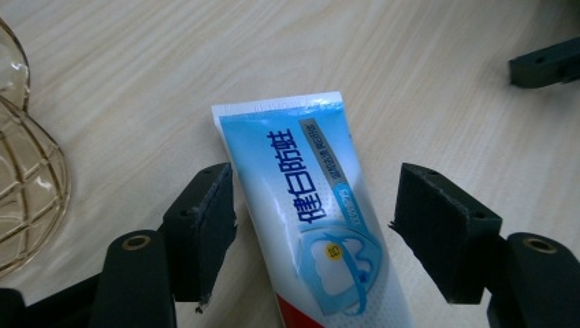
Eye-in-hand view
deeper of the cup at (x=26, y=185) and the surface at (x=523, y=60) - The surface at (x=523, y=60)
more remote of the surface at (x=119, y=75) and the tube at (x=311, y=178) - The surface at (x=119, y=75)
the cup at (x=26, y=185) to the tube at (x=311, y=178) dist - 3.6 in
viewer distance to the surface at (x=497, y=70) - 6.5 in
the surface at (x=327, y=258) observed depth - 3.7 in
3D distance between the surface at (x=523, y=60) and the surface at (x=242, y=223) - 6.1 in
